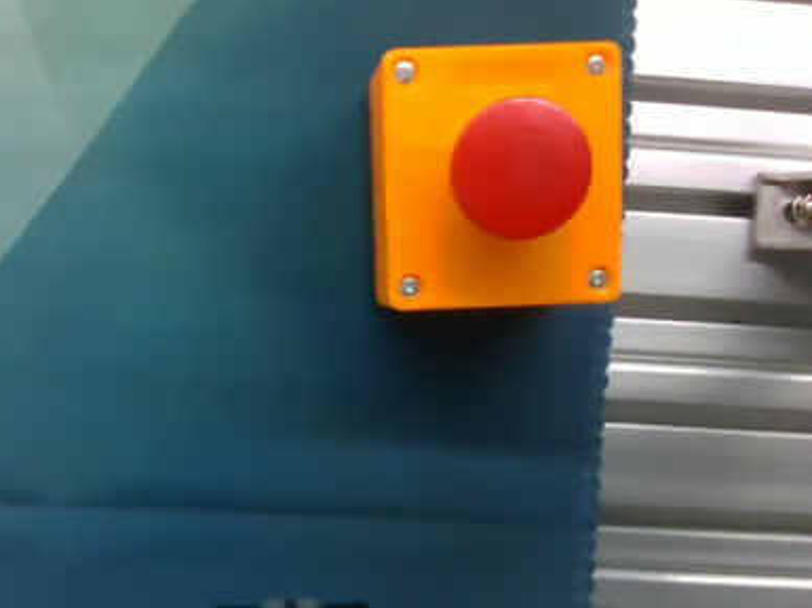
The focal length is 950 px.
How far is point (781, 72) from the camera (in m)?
0.356
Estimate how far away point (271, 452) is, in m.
0.356
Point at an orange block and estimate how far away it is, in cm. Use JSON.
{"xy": [496, 117], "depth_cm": 26.6}
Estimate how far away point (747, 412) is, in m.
0.365
